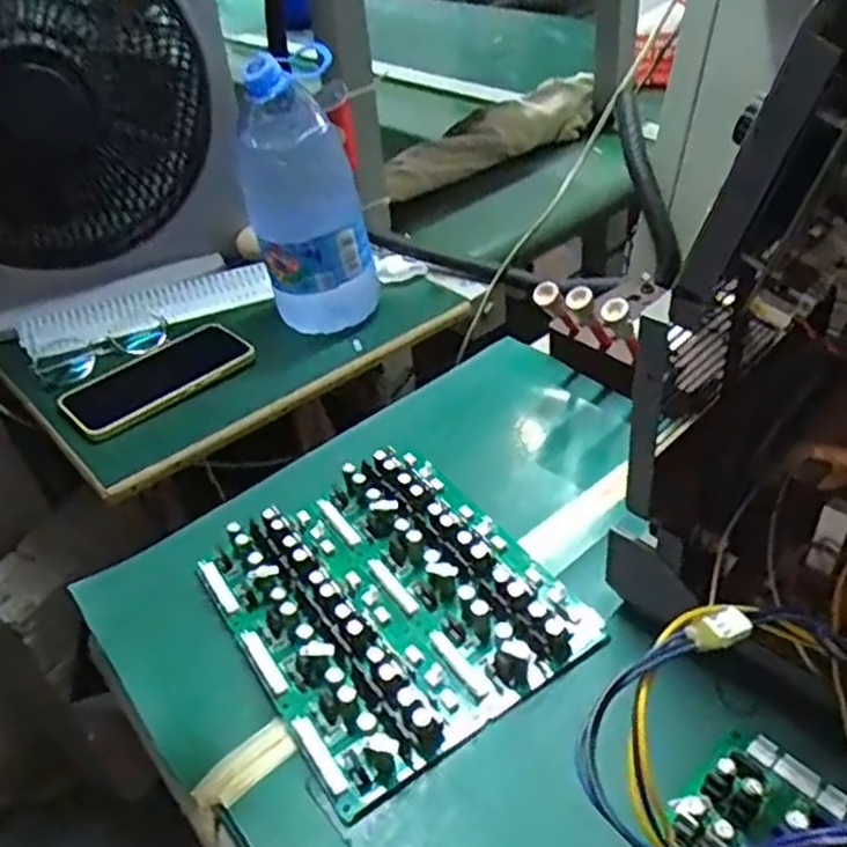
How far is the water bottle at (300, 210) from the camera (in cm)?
72.2
